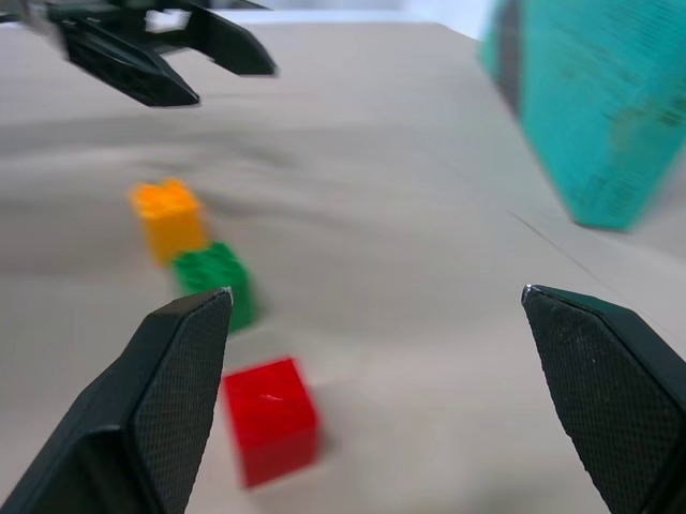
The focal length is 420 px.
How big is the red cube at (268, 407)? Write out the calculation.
Real size ≈ 4.2 cm
Opposite edges: (257, 367), (287, 472)
Size in the image = √((287 - 257)² + (472 - 367)²) = 109 px
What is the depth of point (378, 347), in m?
0.21
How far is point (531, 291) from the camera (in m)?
0.10
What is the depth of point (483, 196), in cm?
33.0
